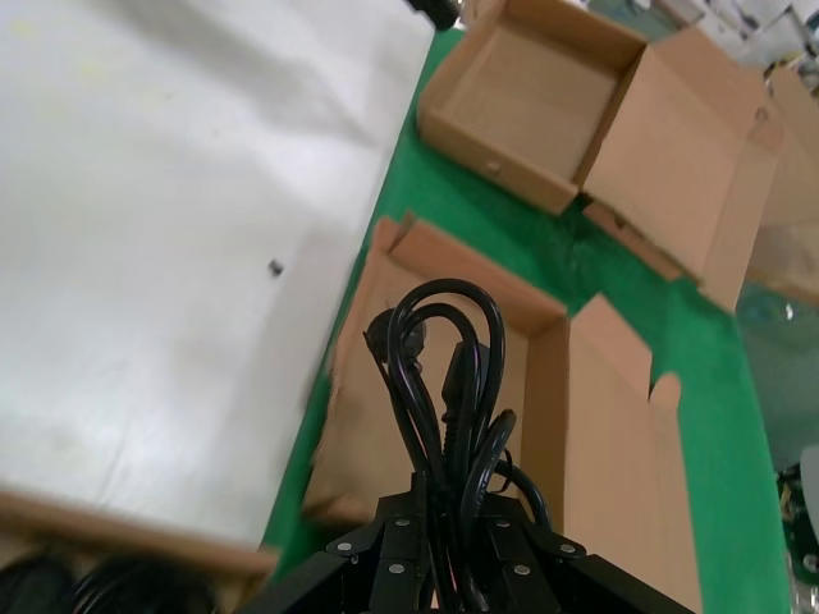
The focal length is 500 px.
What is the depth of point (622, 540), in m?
0.425
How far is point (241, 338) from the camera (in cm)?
36.5
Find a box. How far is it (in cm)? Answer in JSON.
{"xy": [553, 101], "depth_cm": 60.6}
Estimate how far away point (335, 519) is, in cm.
30.1
